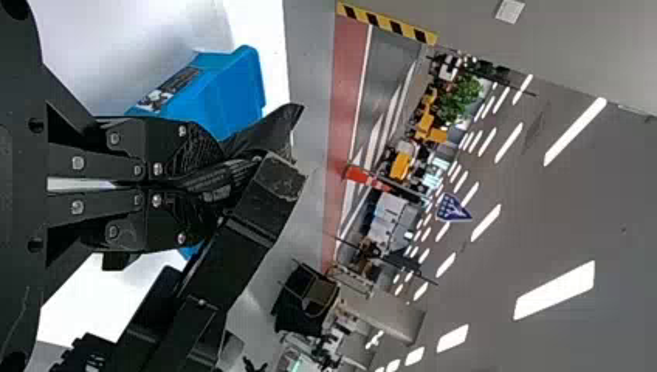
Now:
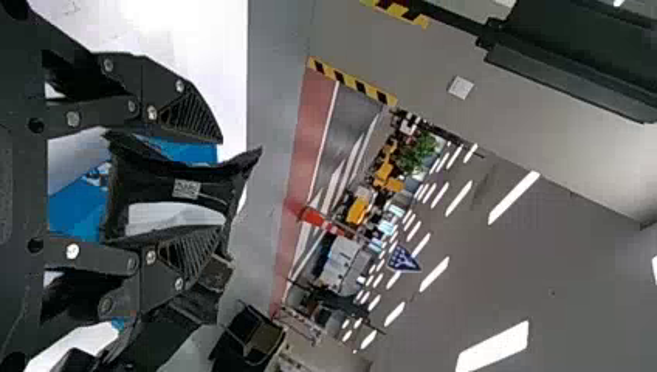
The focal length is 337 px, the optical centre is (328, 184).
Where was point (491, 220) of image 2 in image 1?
[548, 161]
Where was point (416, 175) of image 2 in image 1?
[459, 124]
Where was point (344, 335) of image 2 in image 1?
[396, 289]
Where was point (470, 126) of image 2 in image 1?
[522, 53]
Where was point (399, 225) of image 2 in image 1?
[444, 178]
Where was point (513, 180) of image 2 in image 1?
[572, 116]
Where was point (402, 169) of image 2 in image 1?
[443, 119]
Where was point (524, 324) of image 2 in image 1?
[590, 265]
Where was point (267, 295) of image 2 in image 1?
[318, 253]
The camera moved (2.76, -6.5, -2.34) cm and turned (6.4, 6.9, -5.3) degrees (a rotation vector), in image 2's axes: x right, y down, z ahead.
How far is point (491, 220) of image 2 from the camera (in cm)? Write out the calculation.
Same point in image 1: (548, 161)
Lens distortion: small
With the camera's turn undone = (548, 161) rotated by (-6.4, -6.9, 5.3) degrees = (494, 216)
Disparity in y = 216 - 220 = -4 px, too small to triangulate
Depth ~ 498.6 cm
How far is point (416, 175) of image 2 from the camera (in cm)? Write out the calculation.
Same point in image 1: (459, 124)
Lens distortion: small
With the camera's turn undone = (459, 124) rotated by (-6.4, -6.9, 5.3) degrees = (416, 174)
Disparity in y = 174 - 175 = -1 px, too small to triangulate
Depth ~ 1047.2 cm
